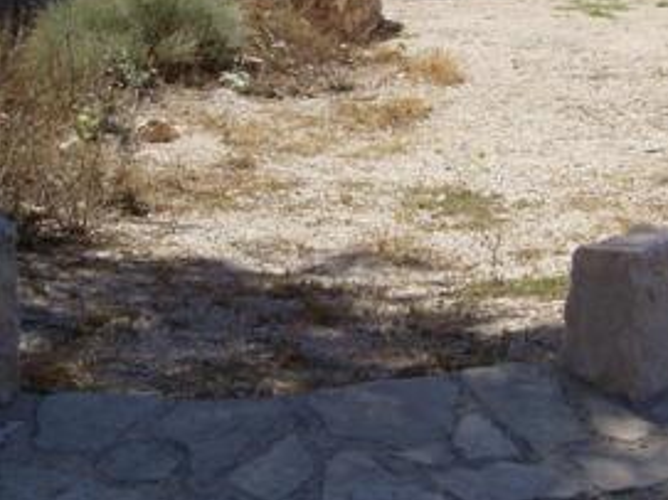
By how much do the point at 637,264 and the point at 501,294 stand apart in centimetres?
166

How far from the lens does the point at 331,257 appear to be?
586 cm

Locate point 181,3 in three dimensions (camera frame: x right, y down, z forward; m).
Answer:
(-1.02, -1.64, 9.32)

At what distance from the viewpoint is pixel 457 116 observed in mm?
8678

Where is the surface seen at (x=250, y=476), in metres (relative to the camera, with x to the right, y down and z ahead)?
(-0.20, 0.55, 3.48)

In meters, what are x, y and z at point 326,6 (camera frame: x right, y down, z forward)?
(-0.06, -1.87, 10.72)

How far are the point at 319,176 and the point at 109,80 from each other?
1938mm

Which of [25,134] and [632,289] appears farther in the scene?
[25,134]

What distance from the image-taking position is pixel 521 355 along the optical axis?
4421 mm

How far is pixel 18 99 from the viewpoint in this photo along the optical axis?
6871mm

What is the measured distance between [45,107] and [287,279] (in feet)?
7.18

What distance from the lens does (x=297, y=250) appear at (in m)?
5.97

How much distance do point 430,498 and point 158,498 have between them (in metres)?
0.64

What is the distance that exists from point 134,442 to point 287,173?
3.82 metres

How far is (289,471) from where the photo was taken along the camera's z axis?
3.49 m

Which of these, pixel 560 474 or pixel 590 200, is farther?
pixel 590 200

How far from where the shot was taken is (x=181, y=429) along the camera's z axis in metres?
3.69

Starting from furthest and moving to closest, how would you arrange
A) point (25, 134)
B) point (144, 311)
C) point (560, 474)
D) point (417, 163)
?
1. point (417, 163)
2. point (25, 134)
3. point (144, 311)
4. point (560, 474)

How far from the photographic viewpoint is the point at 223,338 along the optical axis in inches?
183

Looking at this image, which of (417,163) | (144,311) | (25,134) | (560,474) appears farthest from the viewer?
(417,163)

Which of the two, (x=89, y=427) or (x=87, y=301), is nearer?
(x=89, y=427)

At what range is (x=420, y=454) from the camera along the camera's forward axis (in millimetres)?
3557

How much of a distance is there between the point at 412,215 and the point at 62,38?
9.93 ft
